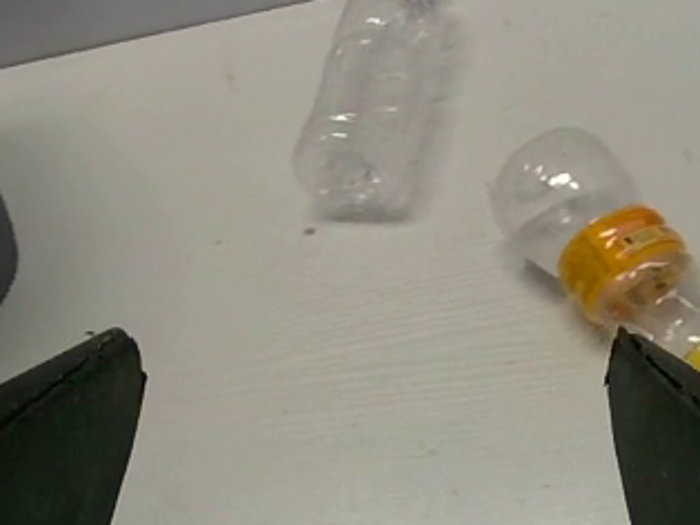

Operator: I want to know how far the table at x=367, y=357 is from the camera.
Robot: Roughly 44.3cm from the viewpoint.
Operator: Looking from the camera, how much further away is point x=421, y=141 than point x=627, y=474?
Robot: Just about 39.0cm.
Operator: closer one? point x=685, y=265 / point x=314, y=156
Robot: That's point x=685, y=265.
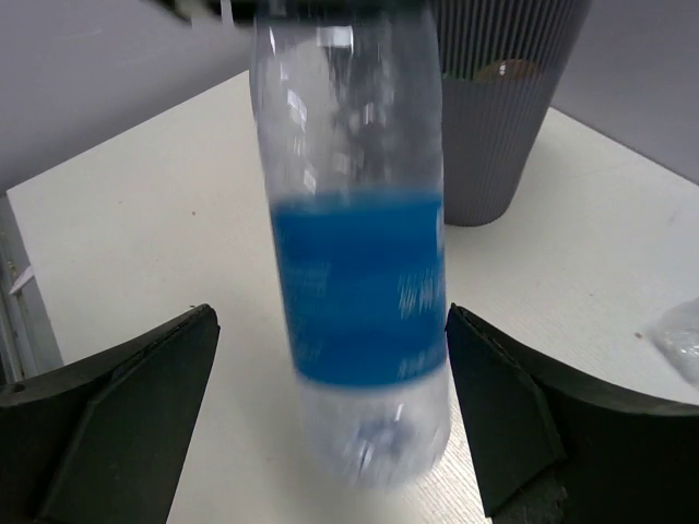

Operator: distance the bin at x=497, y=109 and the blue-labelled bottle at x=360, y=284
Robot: About 29.1cm.
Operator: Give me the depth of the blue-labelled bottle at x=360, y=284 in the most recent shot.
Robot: Estimated at 13.3cm.
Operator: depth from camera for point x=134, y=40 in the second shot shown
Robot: Its depth is about 65.6cm.
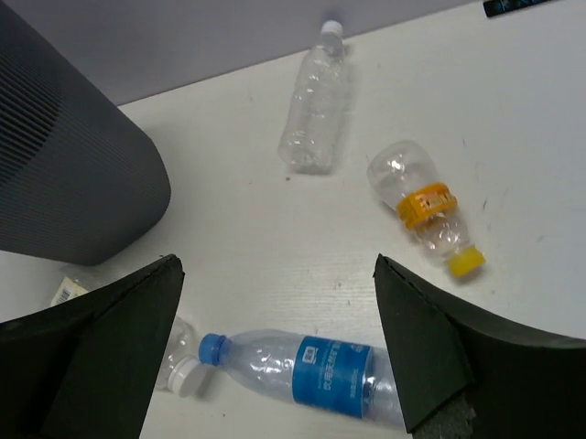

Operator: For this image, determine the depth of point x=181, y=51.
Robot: Its depth is about 54.9cm.
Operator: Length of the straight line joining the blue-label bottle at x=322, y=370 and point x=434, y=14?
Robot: I'd say 48.1cm.
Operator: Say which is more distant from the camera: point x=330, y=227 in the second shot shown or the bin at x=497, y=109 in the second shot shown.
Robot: The more distant is the bin at x=497, y=109 in the second shot shown.
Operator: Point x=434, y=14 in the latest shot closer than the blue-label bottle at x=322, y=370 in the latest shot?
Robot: No
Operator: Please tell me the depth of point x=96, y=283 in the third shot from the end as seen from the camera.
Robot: I'd say 52.4cm.
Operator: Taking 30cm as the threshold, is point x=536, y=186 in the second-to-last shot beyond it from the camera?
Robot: Yes
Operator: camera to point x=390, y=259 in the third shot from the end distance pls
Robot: Maybe 47.7cm.
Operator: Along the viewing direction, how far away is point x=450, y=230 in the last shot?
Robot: It's roughly 34.5cm from the lens.
